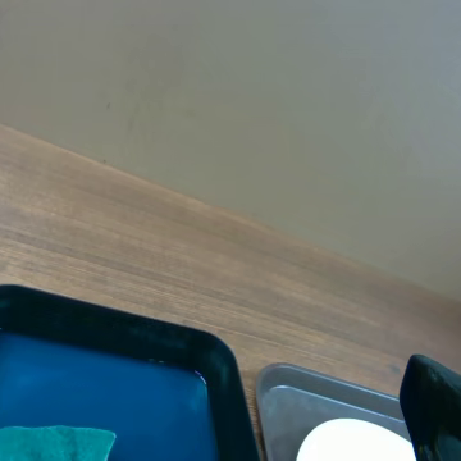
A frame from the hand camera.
Estimate how much forward motion is left before the fingertips come level with the dark green sponge at (82, 441). In cm, please.
7.8
the move, not forward, that aims the claw at the dark green sponge at (82, 441)? In cm, please. Positive means right and down.
-6.0, 12.5
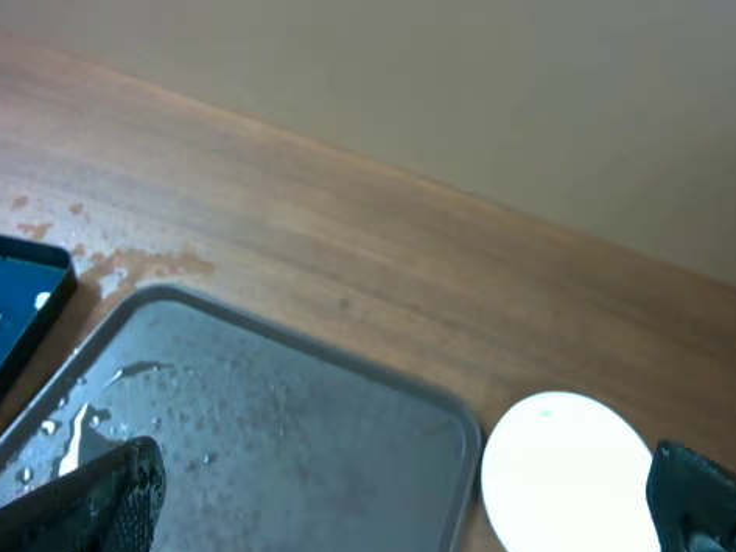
Estimate how much forward motion is left before the fingertips come level with the tray at (322, 451). In cm, please.
30.2
